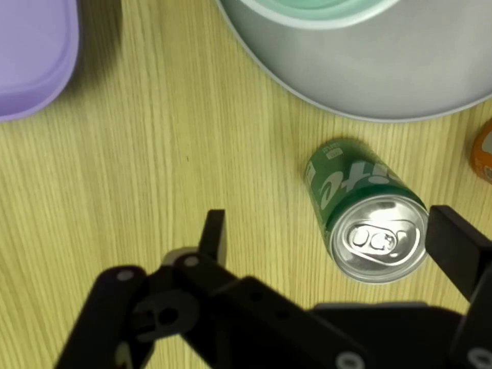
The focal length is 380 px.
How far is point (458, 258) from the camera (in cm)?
13.7
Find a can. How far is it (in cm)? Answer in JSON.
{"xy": [361, 189], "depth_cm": 19.8}
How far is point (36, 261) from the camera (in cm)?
30.6
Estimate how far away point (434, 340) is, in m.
0.086
